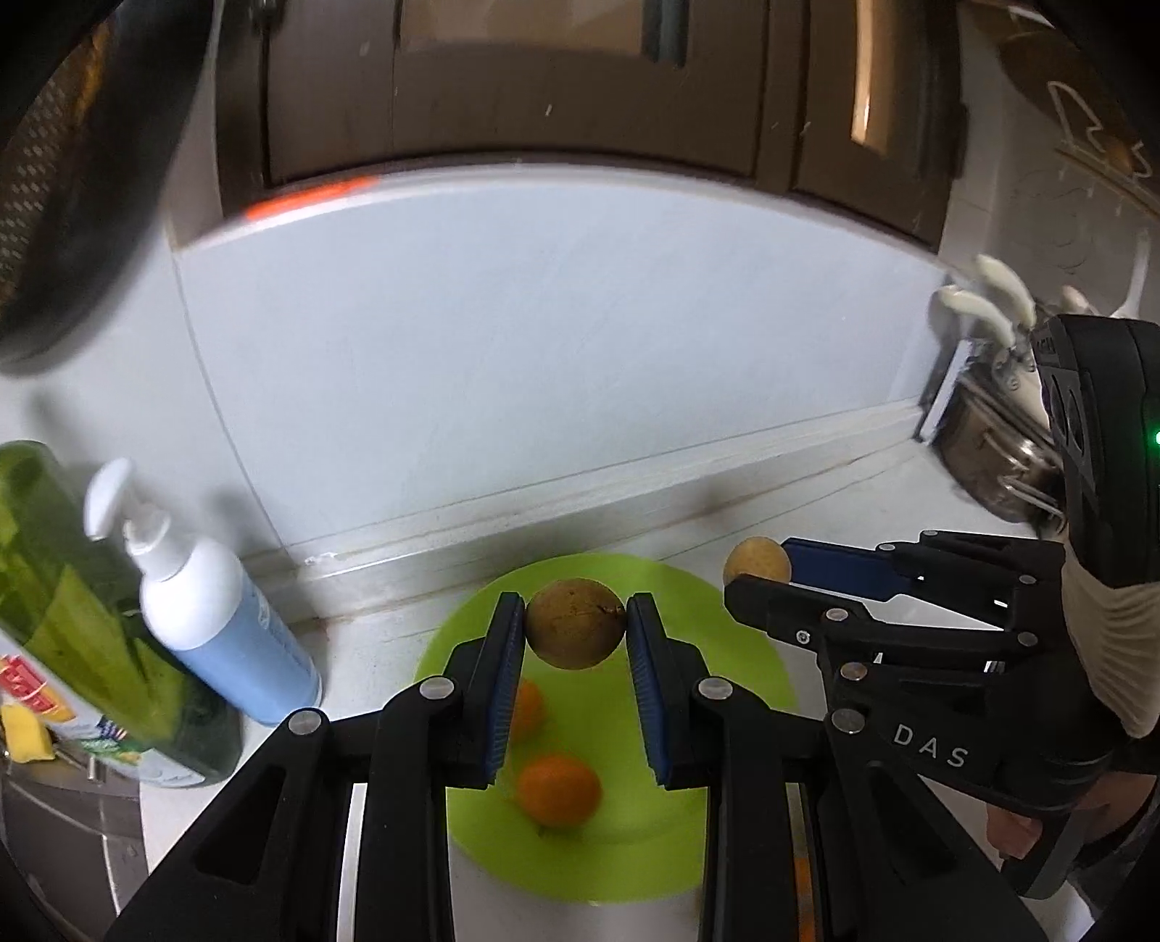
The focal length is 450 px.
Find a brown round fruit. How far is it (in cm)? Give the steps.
Position in the image: (573, 622)
Edges: (575, 578), (575, 669)
Span in the image = 669 - 578 = 91 px
Actual span ≈ 2.4 cm
Distance = focal length * actual span / span in the image = 450 * 2.4 / 91 = 11.9 cm
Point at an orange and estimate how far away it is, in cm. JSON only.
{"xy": [557, 790], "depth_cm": 17.1}
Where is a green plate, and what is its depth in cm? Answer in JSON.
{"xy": [642, 845], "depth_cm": 17.2}
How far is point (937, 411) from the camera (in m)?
0.445
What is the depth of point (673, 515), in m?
0.352
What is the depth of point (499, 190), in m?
0.166
